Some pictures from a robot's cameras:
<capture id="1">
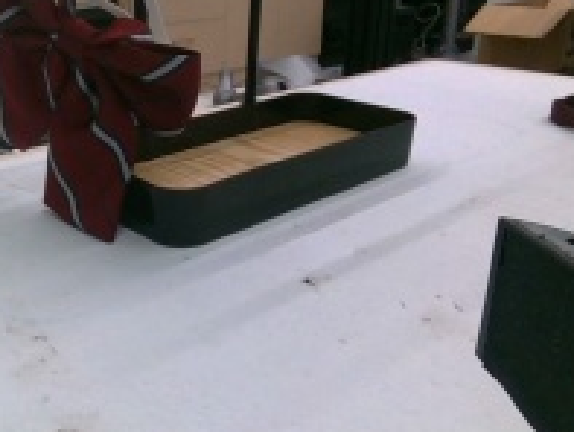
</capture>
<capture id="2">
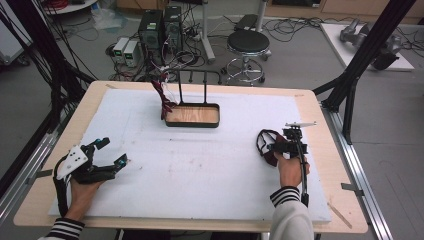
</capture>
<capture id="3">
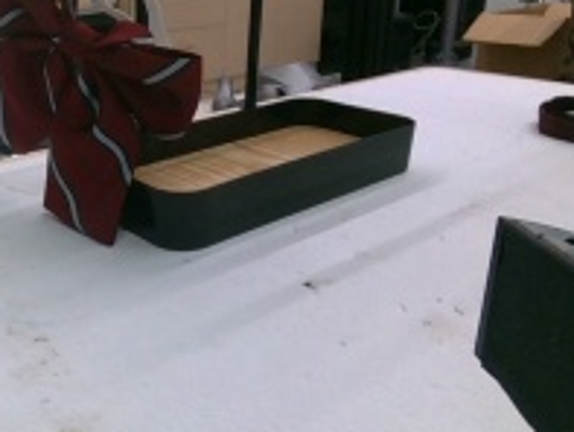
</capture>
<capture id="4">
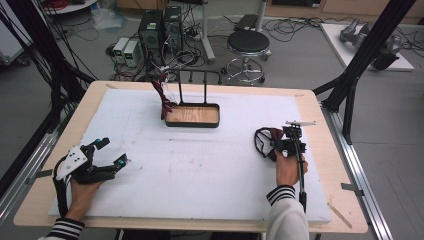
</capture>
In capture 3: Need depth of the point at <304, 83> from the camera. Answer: Somewhere near 269.2 centimeters.
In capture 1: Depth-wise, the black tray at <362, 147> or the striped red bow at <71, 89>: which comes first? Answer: The striped red bow, it seems.
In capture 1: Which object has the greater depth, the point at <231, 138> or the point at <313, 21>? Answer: The point at <313, 21> is more distant.
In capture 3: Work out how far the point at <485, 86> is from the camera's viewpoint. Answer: 67.4 centimeters.
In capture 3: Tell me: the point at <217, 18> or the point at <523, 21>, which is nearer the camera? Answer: The point at <523, 21> is closer.
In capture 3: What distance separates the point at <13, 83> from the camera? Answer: The point at <13, 83> sits about 30.7 centimeters away.
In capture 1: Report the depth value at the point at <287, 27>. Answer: Roughly 341.5 centimeters.
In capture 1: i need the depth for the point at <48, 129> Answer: I'd say 31.4 centimeters.
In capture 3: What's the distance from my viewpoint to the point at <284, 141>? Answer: About 43.4 centimeters from the camera.
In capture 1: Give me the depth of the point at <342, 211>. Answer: Approximately 34.7 centimeters.
